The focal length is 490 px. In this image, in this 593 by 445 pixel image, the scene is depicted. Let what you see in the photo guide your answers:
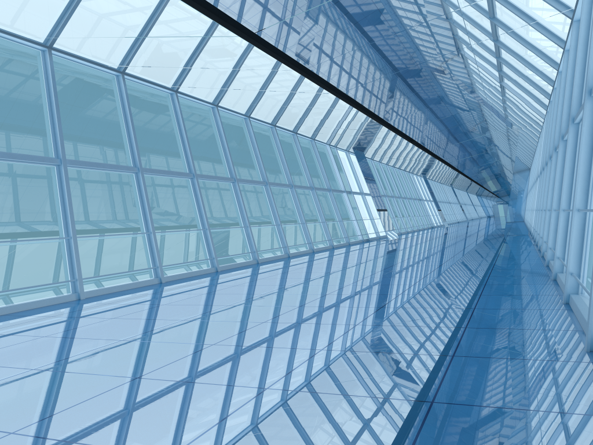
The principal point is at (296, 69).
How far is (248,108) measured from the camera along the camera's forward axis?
1449 cm

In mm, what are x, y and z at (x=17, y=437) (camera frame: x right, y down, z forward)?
(-1429, 1882, 2512)

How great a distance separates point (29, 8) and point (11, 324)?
4.08 meters

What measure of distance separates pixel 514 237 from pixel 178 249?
2918 cm

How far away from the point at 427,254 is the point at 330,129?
5.52 meters

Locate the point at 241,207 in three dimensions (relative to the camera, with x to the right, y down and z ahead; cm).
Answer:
(-152, 384, 1363)

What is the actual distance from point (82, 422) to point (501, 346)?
2899 mm

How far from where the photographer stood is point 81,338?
4.83 metres

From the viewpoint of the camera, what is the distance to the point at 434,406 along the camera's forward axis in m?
2.61

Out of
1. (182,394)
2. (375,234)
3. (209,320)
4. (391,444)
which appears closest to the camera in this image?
(391,444)

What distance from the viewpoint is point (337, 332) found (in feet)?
14.6

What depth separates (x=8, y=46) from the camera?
54.0 metres

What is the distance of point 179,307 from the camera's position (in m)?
6.35

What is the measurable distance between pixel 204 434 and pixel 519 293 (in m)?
4.89

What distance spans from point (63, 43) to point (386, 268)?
7.57 metres

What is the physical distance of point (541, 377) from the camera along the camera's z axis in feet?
9.73

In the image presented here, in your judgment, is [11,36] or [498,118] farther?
[498,118]

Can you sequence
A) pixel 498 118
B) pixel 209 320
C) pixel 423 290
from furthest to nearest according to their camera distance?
pixel 498 118
pixel 423 290
pixel 209 320

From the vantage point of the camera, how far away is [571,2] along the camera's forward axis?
870cm

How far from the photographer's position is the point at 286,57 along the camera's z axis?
27.8 feet

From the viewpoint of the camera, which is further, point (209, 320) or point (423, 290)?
point (423, 290)

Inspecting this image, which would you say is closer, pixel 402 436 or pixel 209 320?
pixel 402 436

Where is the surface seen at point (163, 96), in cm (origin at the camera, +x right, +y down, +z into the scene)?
(-1294, 260, 4751)
